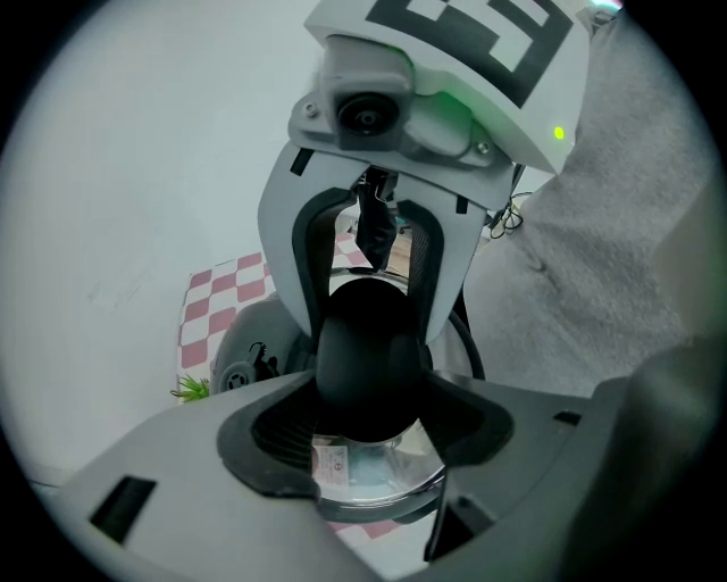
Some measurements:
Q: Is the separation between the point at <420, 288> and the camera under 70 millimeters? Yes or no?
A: No
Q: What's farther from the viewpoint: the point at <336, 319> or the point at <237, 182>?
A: Probably the point at <237, 182>.
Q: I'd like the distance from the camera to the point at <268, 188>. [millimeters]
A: Roughly 84 millimeters.
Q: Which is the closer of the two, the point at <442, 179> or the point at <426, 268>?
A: The point at <442, 179> is the nearer one.
